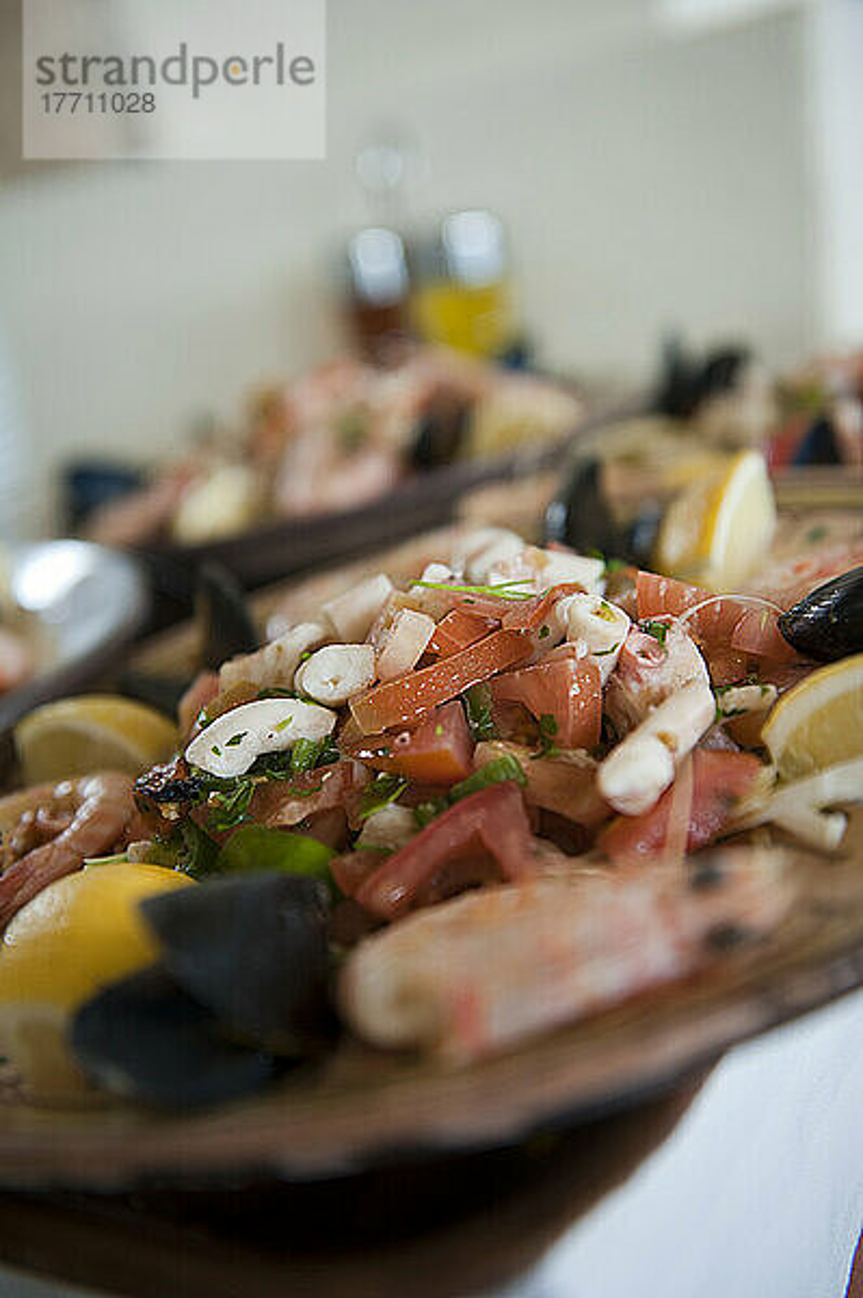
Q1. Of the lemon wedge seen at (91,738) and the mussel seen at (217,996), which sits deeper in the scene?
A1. I'd go with the lemon wedge.

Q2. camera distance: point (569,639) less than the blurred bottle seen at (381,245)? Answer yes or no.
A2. Yes

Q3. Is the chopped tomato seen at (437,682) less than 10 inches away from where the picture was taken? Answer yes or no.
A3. No

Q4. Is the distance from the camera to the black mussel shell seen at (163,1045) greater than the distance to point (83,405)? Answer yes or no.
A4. No

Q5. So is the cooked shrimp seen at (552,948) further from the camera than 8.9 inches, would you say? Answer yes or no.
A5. Yes

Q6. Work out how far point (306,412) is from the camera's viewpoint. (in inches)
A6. It's about 42.1 inches away.

